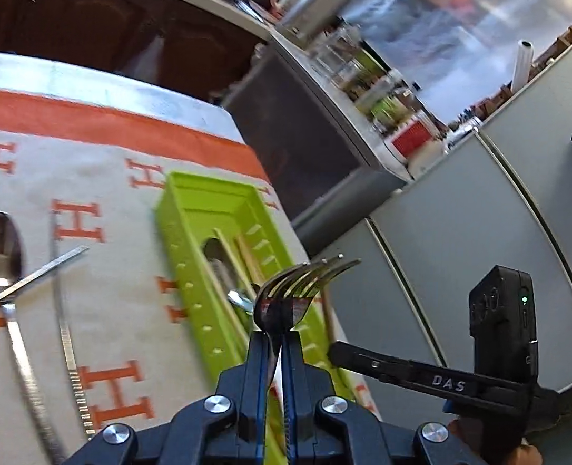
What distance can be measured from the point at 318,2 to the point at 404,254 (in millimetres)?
922

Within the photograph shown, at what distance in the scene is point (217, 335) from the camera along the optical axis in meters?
0.236

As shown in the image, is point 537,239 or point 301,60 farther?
point 301,60

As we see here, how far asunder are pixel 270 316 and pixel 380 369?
12.3cm

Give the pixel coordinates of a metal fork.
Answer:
(304,274)

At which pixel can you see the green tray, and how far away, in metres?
[184,260], 0.269 metres

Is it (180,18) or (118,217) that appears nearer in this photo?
(118,217)

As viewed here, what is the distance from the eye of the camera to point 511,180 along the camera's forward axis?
1.720 feet

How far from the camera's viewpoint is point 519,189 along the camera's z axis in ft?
1.682

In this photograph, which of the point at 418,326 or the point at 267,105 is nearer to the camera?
the point at 418,326

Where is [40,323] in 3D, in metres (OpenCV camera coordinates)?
(-0.172, 0.061, 0.173)

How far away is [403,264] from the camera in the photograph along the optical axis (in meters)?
0.684

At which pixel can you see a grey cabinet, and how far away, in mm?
[508, 220], 531 mm

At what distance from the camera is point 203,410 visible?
0.073 m

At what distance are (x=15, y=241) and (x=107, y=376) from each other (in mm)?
120

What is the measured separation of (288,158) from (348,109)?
222 millimetres

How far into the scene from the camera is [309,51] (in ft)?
3.631

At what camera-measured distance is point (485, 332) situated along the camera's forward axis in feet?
0.637

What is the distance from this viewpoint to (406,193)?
69.0 centimetres

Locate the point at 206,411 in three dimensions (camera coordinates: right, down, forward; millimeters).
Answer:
(-20, 46, 72)
